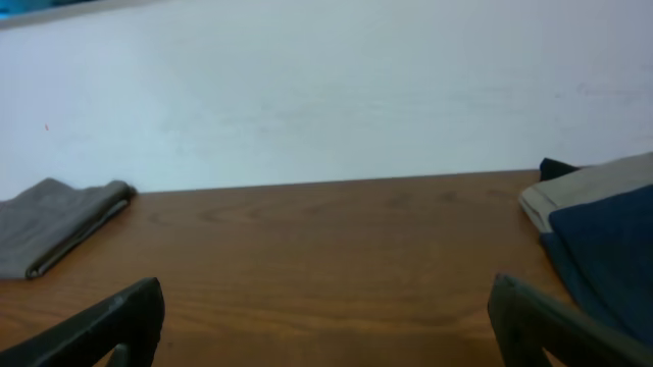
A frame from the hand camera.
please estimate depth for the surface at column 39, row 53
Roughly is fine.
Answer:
60 cm.
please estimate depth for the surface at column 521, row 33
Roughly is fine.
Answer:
48 cm.
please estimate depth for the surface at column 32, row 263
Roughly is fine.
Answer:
49 cm.
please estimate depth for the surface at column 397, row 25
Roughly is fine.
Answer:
49 cm.
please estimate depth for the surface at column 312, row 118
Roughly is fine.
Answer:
58 cm.
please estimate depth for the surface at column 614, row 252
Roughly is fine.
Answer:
35 cm.
